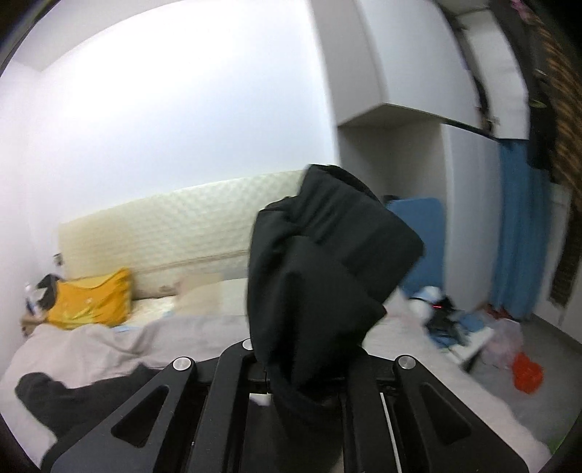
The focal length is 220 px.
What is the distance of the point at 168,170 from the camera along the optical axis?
3.324 feet

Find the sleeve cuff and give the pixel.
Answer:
[327, 262]

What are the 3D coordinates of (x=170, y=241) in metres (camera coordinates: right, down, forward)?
(-0.604, -0.008, 1.023)

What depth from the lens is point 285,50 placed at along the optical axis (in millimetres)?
978

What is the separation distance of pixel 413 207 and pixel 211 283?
35.90 inches

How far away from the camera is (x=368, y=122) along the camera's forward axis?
0.952 metres

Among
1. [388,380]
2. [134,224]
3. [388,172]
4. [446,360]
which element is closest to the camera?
[388,380]

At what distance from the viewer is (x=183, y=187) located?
1.048 metres

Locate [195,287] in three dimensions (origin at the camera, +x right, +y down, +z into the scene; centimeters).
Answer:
(-40.9, 19.3, 91.0)

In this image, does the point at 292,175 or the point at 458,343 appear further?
the point at 292,175

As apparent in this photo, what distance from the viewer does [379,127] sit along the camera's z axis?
3.485 ft

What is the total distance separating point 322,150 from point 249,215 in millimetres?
554

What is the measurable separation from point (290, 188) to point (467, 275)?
1.165 m

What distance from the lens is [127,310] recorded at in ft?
2.801

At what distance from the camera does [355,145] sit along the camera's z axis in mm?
1140

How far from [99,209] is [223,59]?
44.47 inches

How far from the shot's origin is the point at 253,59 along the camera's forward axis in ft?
3.164

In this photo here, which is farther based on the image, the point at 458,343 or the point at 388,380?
the point at 458,343
